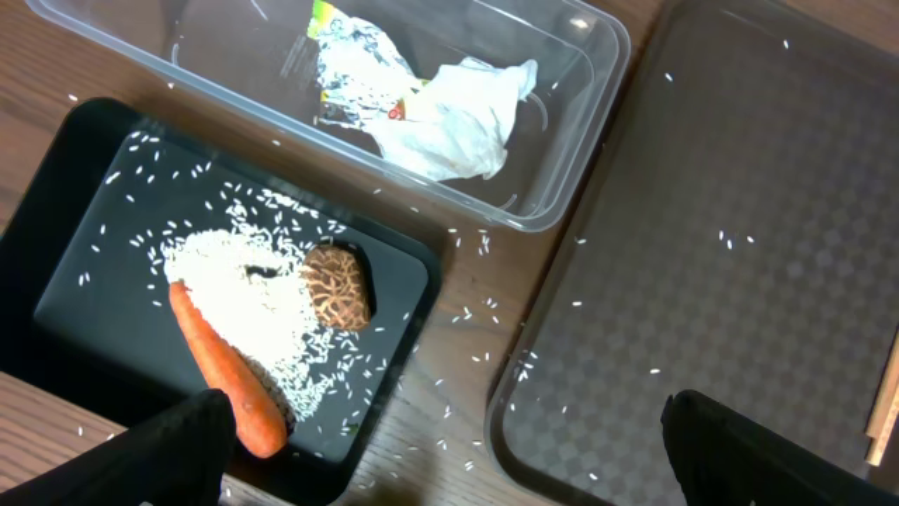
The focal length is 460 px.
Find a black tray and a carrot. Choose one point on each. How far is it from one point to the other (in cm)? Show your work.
Black tray: pixel (94, 346), depth ≈ 32.9 cm
Carrot: pixel (229, 377), depth ≈ 31.0 cm
Difference in the image plane ≈ 11.0 cm
Depth difference = 32.9 - 31.0 = 1.9 cm
Straight-line distance = sqrt(difference in the image plane^2 + depth difference^2) = sqrt(11.0^2 + 1.9^2) = 11.2 cm
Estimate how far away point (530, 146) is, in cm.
33.9
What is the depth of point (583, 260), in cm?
34.2
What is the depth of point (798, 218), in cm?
34.8
